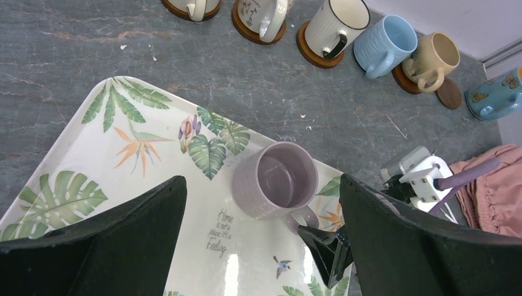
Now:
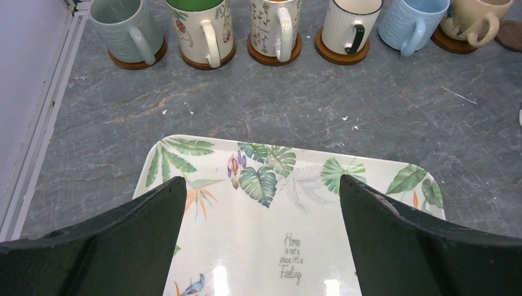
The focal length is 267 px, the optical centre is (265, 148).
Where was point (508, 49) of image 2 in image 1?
[440, 101]
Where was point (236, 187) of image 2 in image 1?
[183, 151]
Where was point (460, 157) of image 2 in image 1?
[382, 179]
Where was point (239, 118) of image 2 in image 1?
[204, 82]
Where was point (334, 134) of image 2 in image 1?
[289, 128]
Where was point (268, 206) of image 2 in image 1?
[211, 178]
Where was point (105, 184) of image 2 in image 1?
[28, 105]
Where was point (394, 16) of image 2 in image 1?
[372, 39]
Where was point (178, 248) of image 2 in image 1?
[105, 198]
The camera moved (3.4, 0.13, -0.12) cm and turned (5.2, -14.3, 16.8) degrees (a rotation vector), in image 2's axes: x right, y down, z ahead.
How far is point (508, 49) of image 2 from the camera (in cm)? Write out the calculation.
Match in image 1: (440, 101)
Lens distortion: small
With the camera's turn undone = (440, 101) rotated by (-5.2, 14.3, -16.8) degrees = (525, 49)
Shift in x = 525 - 508 = 17 px
Pixels from centre = 525 - 265 = 260 px
Depth = (focal length * move right - pixels from centre * move ahead) / shift = (267 * 3.4 - 260 * (-0.12)) / 17 = (907.8 - (-31.2)) / 17 = 939 / 17 = 55.2 cm
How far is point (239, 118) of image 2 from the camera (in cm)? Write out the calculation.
Match in image 1: (204, 82)
Lens distortion: small
With the camera's turn undone = (204, 82) rotated by (-5.2, 14.3, -16.8) degrees = (259, 119)
Shift in x = 259 - 239 = 20 px
Pixels from centre = 259 - 265 = -6 px
Depth = (focal length * move right - pixels from centre * move ahead) / shift = (267 * 3.4 - (-6) * (-0.12)) / 20 = (907.8 - 0.72) / 20 = 907.08 / 20 = 45.4 cm
